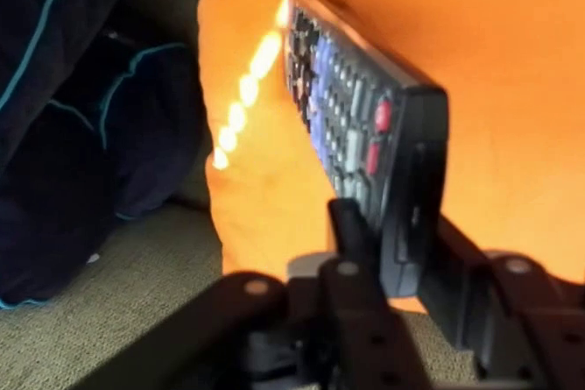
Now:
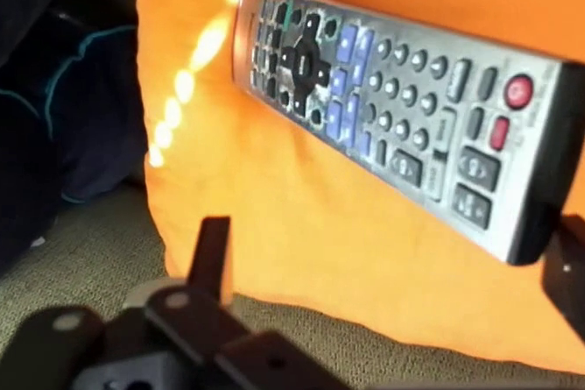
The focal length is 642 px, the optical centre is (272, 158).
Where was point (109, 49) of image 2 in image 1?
[160, 64]
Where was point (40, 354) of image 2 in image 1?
on the gripper
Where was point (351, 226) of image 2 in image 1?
hidden
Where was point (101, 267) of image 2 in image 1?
[157, 281]
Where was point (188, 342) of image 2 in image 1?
on the gripper
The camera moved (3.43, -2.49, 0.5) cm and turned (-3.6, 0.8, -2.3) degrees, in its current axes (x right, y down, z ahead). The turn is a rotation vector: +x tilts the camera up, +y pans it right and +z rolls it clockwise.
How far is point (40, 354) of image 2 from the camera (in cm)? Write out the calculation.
In image 1: it moves with the camera, so can't triangulate
Depth by eye ≈ 10.2 cm
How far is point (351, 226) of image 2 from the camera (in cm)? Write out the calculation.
In image 1: hidden, so can't triangulate
Depth by eye ≈ 30.8 cm
